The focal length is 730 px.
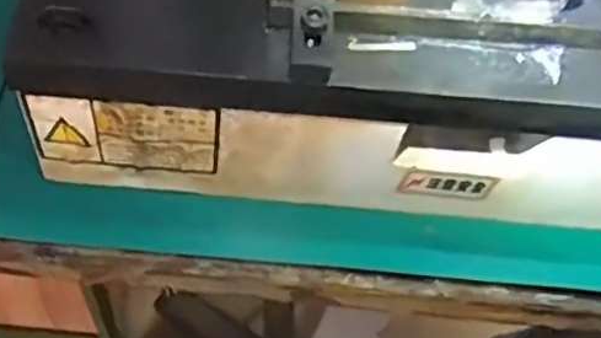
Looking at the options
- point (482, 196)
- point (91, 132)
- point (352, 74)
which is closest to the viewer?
point (352, 74)

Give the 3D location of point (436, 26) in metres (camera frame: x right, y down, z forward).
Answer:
(0.050, -0.053, 0.280)

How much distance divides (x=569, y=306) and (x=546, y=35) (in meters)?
0.127

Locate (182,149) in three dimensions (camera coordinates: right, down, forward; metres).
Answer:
(-0.051, -0.008, 0.307)

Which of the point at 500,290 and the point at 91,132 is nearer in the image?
the point at 91,132

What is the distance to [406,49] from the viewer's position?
0.282 meters

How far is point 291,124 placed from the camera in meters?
0.292

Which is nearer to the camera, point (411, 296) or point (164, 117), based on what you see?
point (164, 117)

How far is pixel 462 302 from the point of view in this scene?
33.9 cm

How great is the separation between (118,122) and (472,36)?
0.141 m

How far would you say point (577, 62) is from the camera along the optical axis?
0.936 feet

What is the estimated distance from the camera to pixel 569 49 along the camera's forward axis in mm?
286

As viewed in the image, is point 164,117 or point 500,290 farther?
point 500,290

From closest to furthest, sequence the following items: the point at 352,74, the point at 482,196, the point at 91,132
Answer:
the point at 352,74 → the point at 91,132 → the point at 482,196

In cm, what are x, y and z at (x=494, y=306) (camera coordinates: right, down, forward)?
(8.6, 6.2, 34.0)

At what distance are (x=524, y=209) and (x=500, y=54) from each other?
90 mm

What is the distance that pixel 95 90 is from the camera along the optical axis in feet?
0.903

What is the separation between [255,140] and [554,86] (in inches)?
4.50

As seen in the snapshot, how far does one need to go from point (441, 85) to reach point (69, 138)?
15.4 cm

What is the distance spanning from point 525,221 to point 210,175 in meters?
0.146

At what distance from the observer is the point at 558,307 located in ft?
1.127

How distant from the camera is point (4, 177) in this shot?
0.322 meters

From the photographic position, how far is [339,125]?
0.292 meters
